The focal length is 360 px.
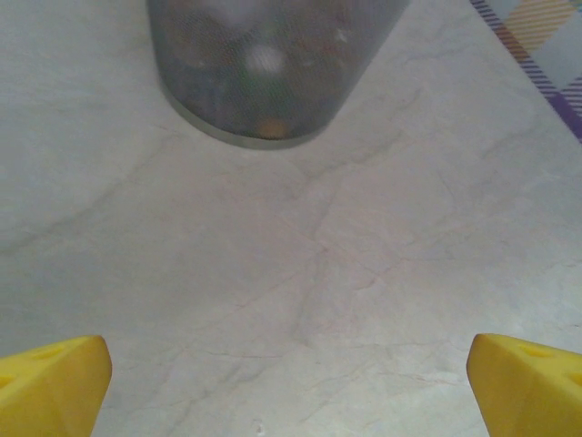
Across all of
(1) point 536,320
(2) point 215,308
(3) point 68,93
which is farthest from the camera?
(1) point 536,320

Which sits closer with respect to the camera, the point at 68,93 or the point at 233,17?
the point at 233,17

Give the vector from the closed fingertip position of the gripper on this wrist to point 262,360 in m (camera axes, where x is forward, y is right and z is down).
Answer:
(0.190, -0.019, 0.077)

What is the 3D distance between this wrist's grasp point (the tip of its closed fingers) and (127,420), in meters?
0.212

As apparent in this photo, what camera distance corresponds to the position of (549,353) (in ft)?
0.253

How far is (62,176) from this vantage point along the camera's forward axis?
30.4 cm

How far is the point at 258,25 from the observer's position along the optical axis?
10.74 inches

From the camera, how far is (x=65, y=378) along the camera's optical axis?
7.6 centimetres

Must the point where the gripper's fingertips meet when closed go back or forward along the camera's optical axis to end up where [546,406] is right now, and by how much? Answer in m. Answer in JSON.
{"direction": "back", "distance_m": 0.025}

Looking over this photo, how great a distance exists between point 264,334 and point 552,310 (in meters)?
0.320

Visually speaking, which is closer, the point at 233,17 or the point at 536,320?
the point at 233,17

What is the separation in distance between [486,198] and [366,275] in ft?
0.675

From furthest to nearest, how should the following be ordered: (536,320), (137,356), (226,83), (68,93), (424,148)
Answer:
(424,148), (536,320), (68,93), (226,83), (137,356)

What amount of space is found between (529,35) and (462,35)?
0.159m

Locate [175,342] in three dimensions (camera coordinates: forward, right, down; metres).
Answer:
(0.272, -0.085, 0.094)

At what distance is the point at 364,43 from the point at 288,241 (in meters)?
0.188

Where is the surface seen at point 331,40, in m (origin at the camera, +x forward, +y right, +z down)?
(0.291, 0.037, -0.147)

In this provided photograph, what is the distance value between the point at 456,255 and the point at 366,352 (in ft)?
0.505

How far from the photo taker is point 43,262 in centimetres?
27.1

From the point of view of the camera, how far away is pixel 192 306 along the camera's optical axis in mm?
287

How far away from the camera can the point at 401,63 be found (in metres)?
0.505

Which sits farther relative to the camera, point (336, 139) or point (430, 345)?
point (336, 139)

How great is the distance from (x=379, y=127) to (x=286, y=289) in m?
0.239

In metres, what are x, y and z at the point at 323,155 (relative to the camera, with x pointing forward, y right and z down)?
(0.392, 0.041, -0.071)

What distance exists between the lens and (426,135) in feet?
1.480

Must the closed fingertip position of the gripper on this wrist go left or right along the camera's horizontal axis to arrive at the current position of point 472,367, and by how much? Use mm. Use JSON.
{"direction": "right", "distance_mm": 47}

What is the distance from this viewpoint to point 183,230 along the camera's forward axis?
31.2 cm
